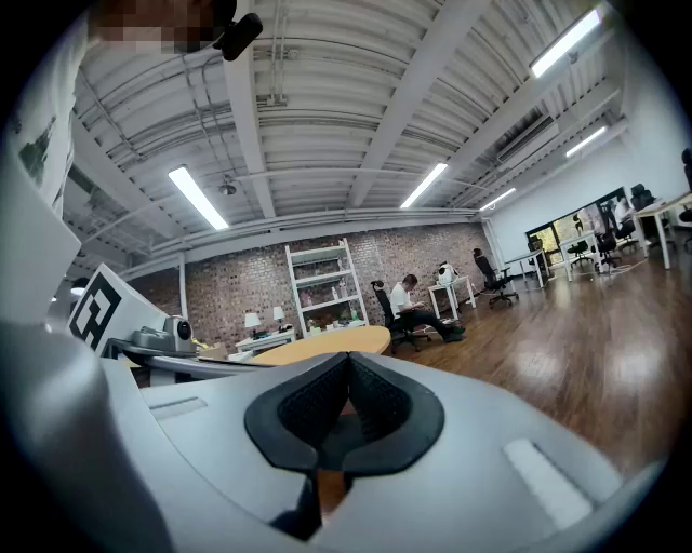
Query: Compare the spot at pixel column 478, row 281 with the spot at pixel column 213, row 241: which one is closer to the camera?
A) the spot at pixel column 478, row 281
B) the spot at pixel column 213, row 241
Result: B
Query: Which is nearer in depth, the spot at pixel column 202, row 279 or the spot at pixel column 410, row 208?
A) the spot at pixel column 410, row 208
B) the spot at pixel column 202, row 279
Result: B
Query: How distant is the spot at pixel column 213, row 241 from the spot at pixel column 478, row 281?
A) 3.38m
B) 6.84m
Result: B
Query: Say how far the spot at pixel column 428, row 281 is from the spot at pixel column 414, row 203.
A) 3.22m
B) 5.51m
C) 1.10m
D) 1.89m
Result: D
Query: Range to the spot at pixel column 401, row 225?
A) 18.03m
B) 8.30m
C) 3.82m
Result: C
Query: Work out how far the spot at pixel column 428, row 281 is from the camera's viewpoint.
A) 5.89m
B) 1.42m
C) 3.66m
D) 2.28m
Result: C
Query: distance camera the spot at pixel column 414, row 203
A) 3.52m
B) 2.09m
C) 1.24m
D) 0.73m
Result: A
